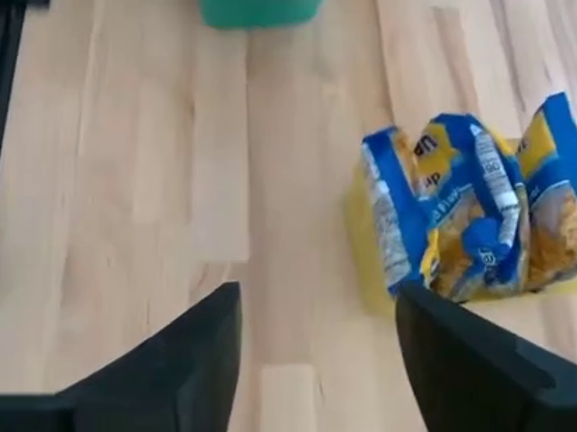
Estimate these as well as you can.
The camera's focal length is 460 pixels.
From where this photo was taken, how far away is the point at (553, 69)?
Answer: 49.4 cm
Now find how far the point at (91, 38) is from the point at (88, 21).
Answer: 1.9 cm
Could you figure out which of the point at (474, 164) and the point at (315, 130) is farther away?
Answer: The point at (315, 130)
